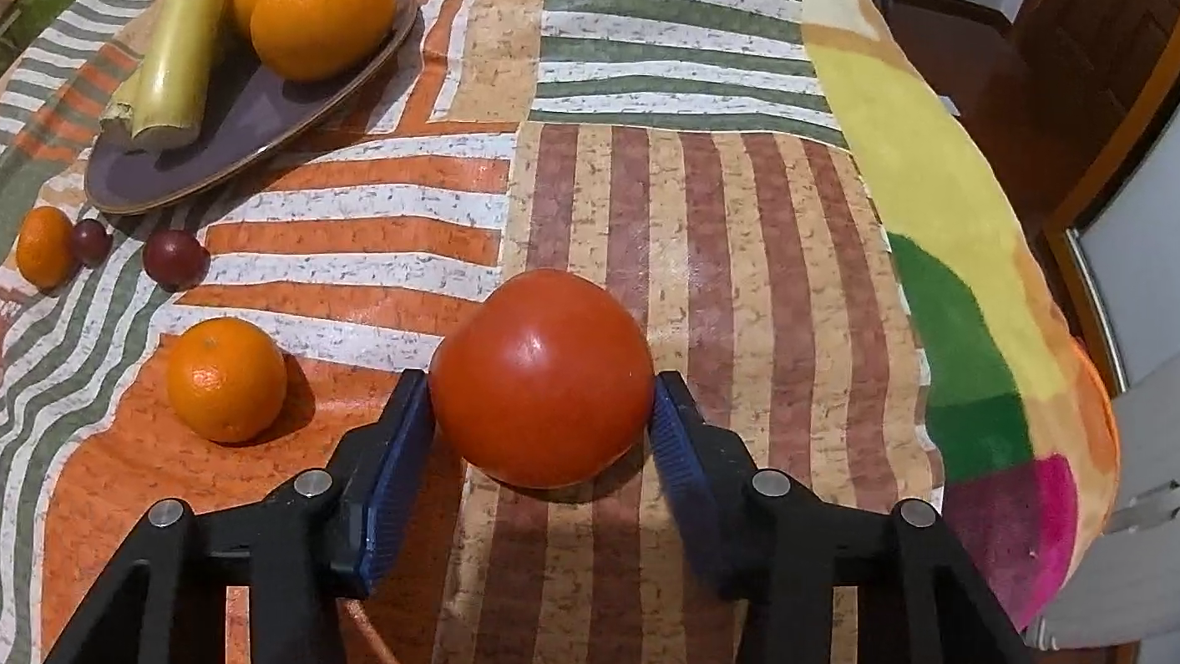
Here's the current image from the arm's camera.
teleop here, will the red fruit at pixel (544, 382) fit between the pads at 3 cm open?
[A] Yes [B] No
B
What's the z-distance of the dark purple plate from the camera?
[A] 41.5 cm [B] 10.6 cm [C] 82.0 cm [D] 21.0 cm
D
